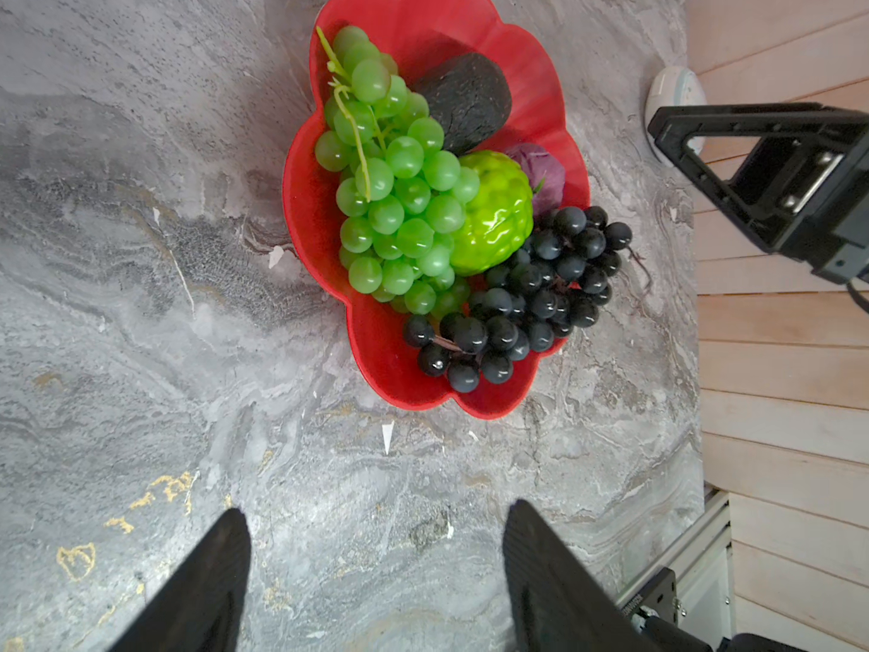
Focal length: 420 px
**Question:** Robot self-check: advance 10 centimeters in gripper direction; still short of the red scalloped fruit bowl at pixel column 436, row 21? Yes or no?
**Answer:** yes

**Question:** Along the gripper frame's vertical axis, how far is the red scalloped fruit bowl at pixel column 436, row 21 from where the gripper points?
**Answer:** The gripper should go 10.3 centimeters up.

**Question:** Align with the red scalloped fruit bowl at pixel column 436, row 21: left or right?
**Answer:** Right, judging by the image.

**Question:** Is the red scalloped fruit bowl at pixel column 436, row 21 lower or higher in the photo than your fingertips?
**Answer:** In the photo, the red scalloped fruit bowl at pixel column 436, row 21 appears higher than the fingertips.

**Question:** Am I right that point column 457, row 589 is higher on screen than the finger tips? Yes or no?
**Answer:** No.

